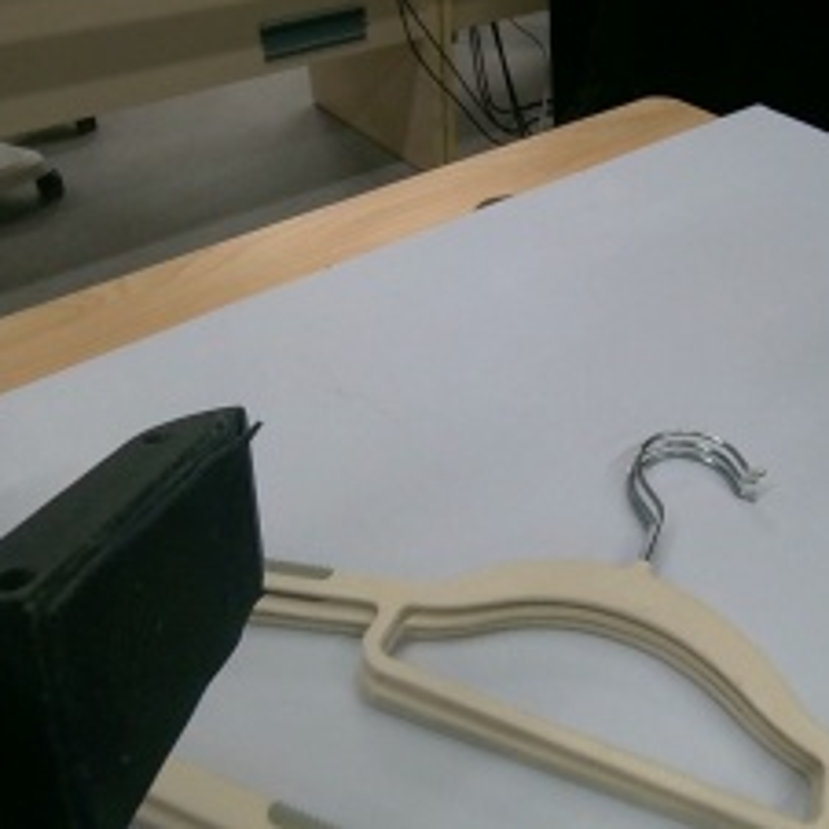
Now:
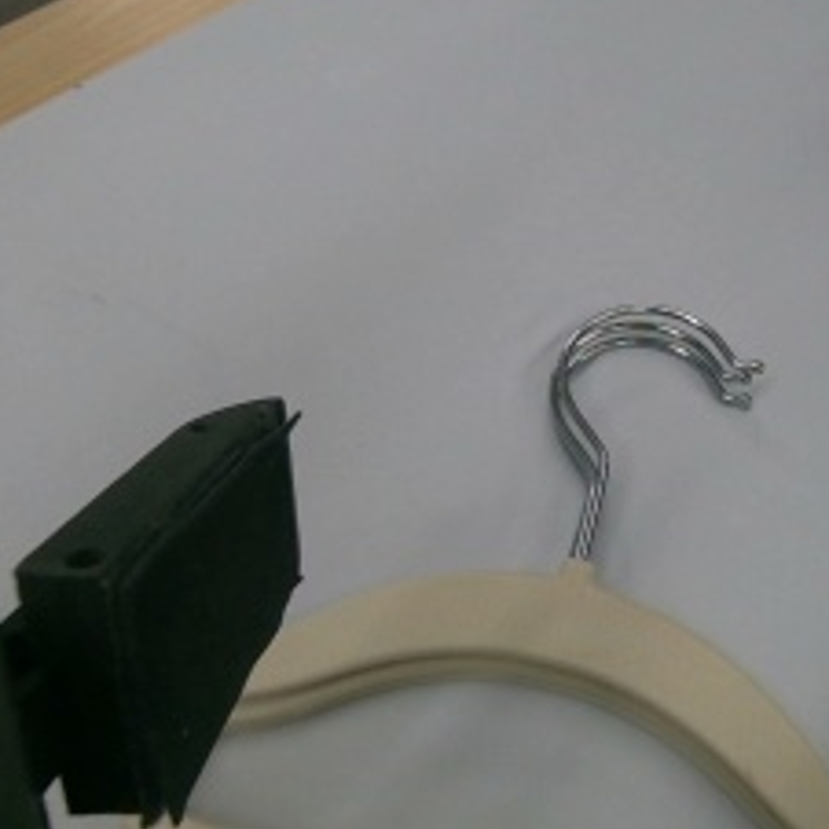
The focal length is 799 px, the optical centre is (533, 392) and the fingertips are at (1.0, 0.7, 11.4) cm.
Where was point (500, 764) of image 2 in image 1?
[584, 673]
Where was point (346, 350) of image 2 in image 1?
[496, 439]
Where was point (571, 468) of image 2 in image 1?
[638, 520]
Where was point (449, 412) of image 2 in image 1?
[561, 480]
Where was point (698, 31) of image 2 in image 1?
[741, 272]
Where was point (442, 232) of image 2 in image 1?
[561, 378]
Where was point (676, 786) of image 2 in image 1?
[695, 698]
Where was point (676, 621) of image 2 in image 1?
[702, 606]
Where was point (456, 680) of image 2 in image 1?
[557, 625]
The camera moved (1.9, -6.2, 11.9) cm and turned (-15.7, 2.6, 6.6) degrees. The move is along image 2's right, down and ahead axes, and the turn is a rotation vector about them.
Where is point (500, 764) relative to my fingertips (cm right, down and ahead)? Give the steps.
Match in image 1: (584, 673)
Lens distortion: small
Corrected for the turn = (584, 673) rotated by (15.7, -2.6, -6.6) degrees = (564, 438)
Disparity in y = 438 - 764 = -326 px
Pixels from centre = 438 - 392 = 46 px
Depth = (focal length · move down - pixels from centre · move ahead) / disparity = (799 · (-6.2) - 46 · 11.9) / (-326) = (-4953.8 - 547.4) / (-326) = -5501.2 / (-326) = 16.9 cm
Right of the camera = (x - centre x) · depth / focal length = (500 - 533) · 16.9 / 799 = -0.7 cm
Down from the camera = (y - centre y) · depth / focal length = (764 - 392) · 16.9 / 799 = 7.9 cm
From the fingertips = (right, down, depth) - fingertips = (-0.7, 7.9, 16.9) - (1.0, 0.7, 11.4) = (-1.7, 7.2, 5.5) cm
Between the fingers? no
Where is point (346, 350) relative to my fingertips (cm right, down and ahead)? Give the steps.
Match in image 1: (496, 439)
Lens distortion: small
Corrected for the turn = (496, 439) rotated by (15.7, -2.6, -6.6) degrees = (451, 224)
Disparity in y = 224 - 350 = -126 px
Pixels from centre = 224 - 392 = -168 px
Depth = (focal length · move down - pixels from centre · move ahead) / disparity = (799 · (-6.2) - (-168) · 11.9) / (-126) = (-4953.8 - (-1999.2)) / (-126) = -2954.6 / (-126) = 23.4 cm
Right of the camera = (x - centre x) · depth / focal length = (346 - 533) · 23.4 / 799 = -5.5 cm
Down from the camera = (y - centre y) · depth / focal length = (350 - 392) · 23.4 / 799 = -1.2 cm
From the fingertips = (right, down, depth) - fingertips = (-5.5, -1.2, 23.4) - (1.0, 0.7, 11.4) = (-6.5, -1.9, 12.0) cm
Between the fingers? no
